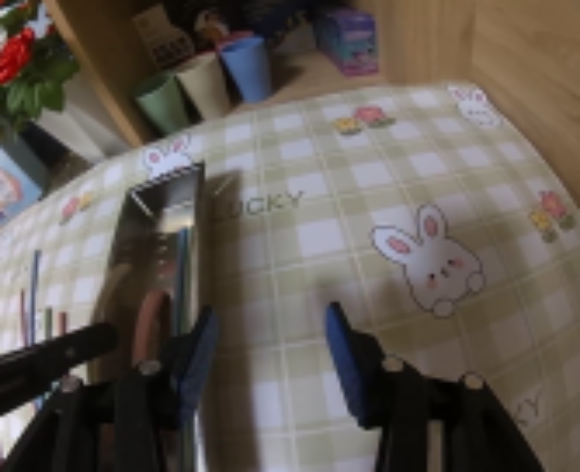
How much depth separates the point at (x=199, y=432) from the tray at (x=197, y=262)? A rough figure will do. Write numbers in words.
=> seven centimetres
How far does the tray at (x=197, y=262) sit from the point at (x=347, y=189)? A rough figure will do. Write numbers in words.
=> fifteen centimetres
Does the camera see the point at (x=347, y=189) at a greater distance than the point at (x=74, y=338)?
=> yes
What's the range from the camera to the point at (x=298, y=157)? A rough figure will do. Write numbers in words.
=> thirty centimetres
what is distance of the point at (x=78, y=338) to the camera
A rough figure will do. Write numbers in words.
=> eleven centimetres
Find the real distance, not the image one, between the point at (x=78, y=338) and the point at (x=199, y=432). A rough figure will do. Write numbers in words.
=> nine centimetres
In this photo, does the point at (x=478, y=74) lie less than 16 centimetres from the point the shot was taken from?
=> no
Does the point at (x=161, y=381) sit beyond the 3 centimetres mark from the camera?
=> yes
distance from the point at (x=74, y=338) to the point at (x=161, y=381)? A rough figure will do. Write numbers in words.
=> nine centimetres
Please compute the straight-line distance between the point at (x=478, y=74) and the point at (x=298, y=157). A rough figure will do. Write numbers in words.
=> thirty-four centimetres
